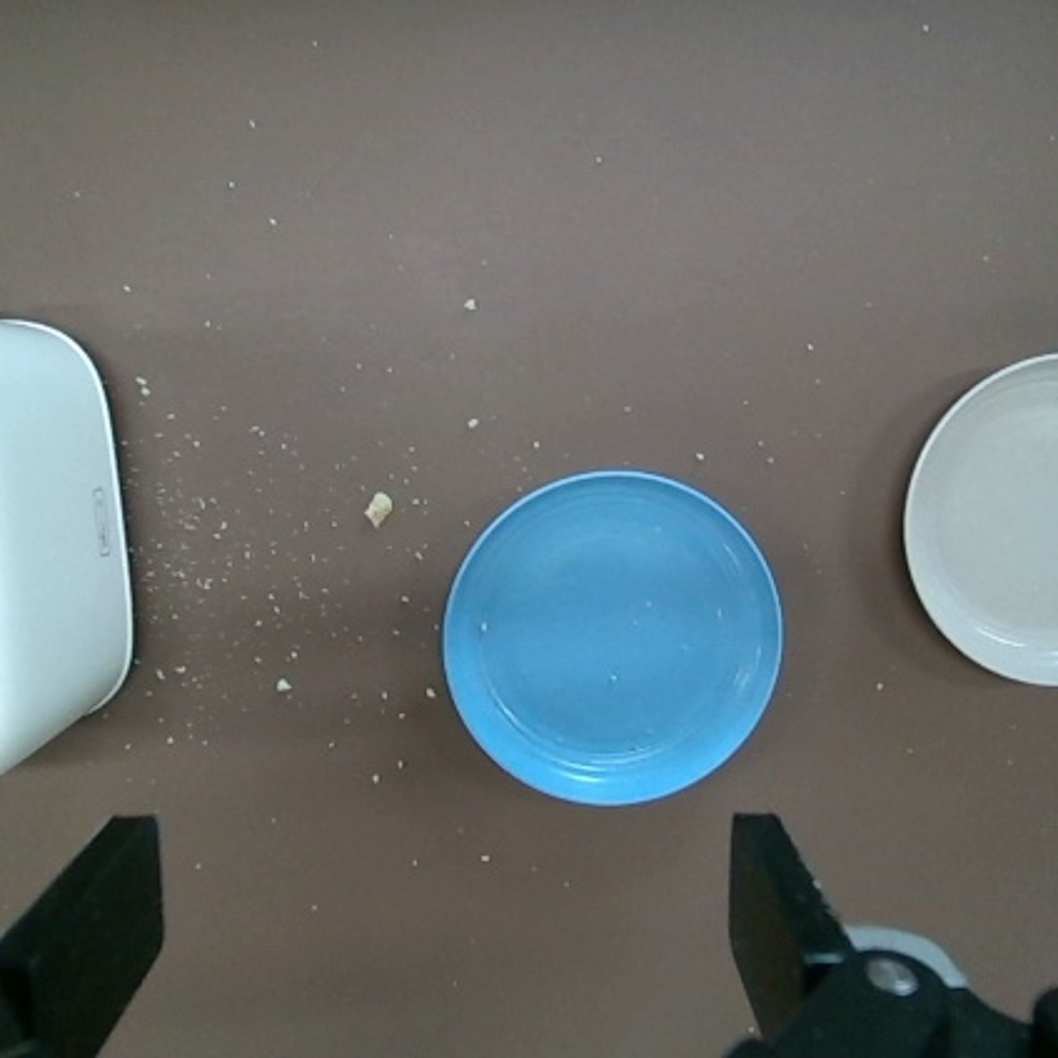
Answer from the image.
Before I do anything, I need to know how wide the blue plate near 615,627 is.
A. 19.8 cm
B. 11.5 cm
A
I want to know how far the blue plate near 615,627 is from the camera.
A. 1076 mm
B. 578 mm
B
